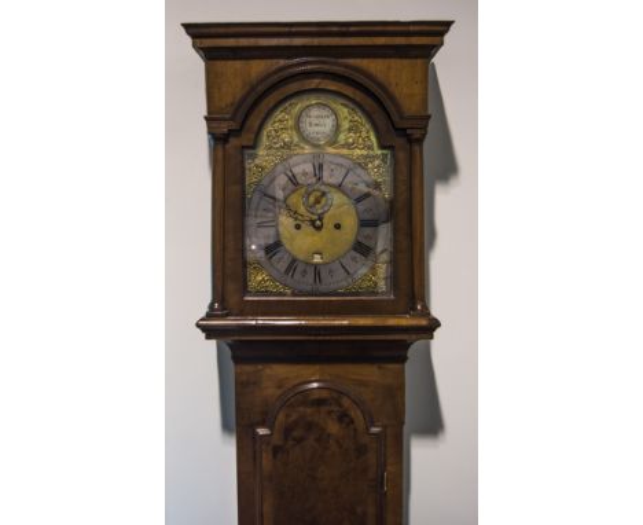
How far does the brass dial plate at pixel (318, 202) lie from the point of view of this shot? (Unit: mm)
1575 mm
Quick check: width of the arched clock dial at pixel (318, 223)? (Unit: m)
0.294 m
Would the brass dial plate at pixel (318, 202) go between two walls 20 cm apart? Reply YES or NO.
NO
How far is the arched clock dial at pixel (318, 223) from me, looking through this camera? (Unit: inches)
62.0 in
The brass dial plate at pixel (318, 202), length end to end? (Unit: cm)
41.9 cm
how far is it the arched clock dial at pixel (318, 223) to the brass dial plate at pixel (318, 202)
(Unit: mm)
43 mm
